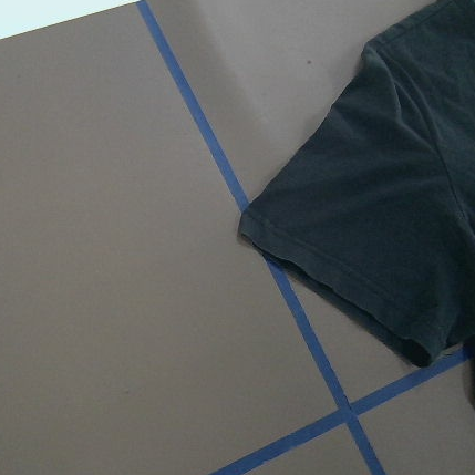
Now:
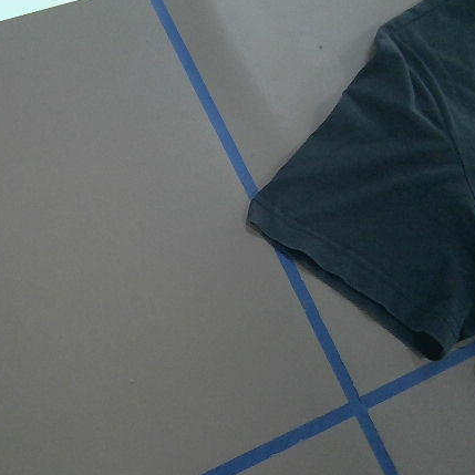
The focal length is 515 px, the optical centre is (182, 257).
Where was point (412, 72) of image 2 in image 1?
[398, 86]
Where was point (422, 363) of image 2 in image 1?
[410, 370]
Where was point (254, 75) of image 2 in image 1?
[244, 90]
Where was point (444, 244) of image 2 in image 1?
[431, 253]
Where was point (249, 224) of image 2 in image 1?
[240, 235]
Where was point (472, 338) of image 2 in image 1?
[459, 345]
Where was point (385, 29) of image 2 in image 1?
[372, 44]
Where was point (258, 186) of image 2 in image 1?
[249, 198]
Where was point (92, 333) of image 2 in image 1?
[87, 344]
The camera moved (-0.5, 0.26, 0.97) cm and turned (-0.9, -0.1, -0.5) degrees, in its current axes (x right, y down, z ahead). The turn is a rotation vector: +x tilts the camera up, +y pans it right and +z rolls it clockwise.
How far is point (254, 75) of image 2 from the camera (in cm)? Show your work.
Match in image 1: (244, 90)
Lens distortion: small
Without the rotation = (244, 90) rotated by (0.9, 0.1, 0.5) degrees = (247, 82)
Parallax in x = 247 - 254 = -7 px, too small to triangulate
Depth ~ 44.8 cm
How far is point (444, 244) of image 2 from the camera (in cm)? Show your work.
Match in image 1: (431, 253)
Lens distortion: small
Without the rotation = (431, 253) rotated by (0.9, 0.1, 0.5) degrees = (432, 247)
Parallax in x = 432 - 444 = -12 px
Pixels from centre = 432 - 182 = 250 px
Depth = (focal length * move right - pixels from centre * move ahead) / parallax = (515 * (-0.5) - 250 * 0.97) / (-12) = (-257.5 - 242.5) / (-12) = -500 / (-12) = 41.7 cm
